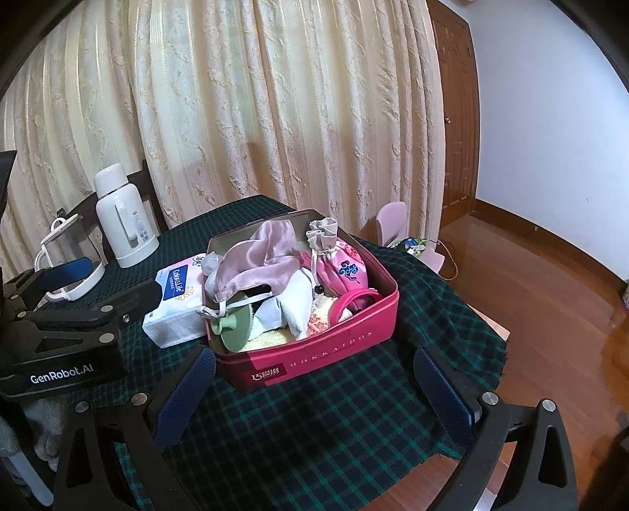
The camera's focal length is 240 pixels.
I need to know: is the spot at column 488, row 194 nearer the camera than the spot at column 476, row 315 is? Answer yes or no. No.
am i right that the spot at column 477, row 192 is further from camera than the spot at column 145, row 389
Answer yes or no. Yes.
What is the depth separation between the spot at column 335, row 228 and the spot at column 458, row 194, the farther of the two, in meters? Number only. 1.606
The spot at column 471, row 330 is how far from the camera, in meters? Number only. 0.217
